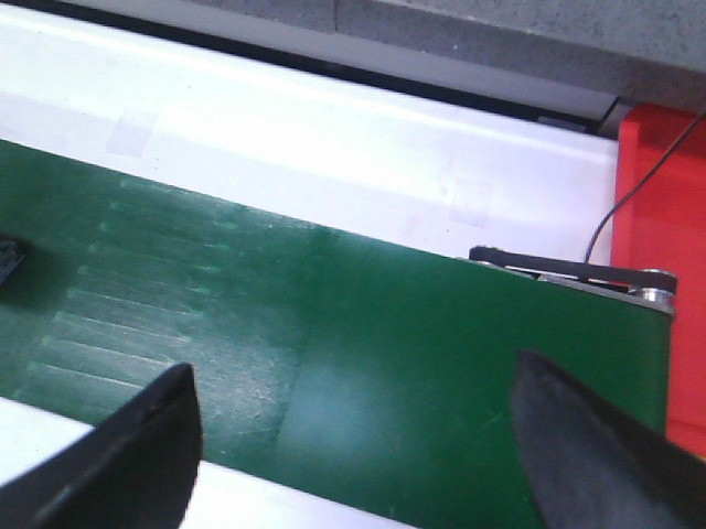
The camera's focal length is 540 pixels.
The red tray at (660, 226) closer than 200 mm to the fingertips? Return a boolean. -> False
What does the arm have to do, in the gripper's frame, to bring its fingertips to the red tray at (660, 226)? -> Right: 226 mm, then down: 55 mm, then forward: 293 mm
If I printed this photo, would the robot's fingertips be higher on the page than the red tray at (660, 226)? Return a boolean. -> False
